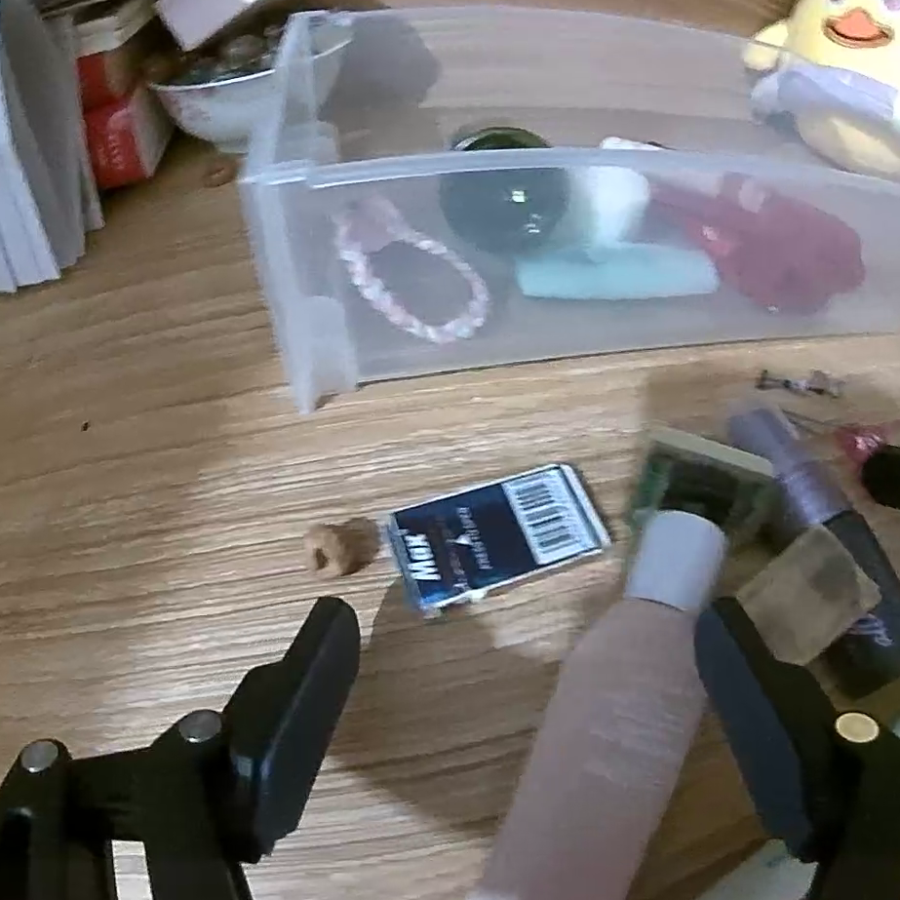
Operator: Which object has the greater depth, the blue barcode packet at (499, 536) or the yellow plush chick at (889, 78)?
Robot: The yellow plush chick
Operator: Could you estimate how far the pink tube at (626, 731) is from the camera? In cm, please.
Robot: 11 centimeters
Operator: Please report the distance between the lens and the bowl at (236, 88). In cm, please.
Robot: 20 centimeters
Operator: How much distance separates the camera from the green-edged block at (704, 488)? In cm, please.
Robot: 14 centimeters
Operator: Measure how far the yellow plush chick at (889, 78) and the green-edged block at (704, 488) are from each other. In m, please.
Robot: 0.29 meters
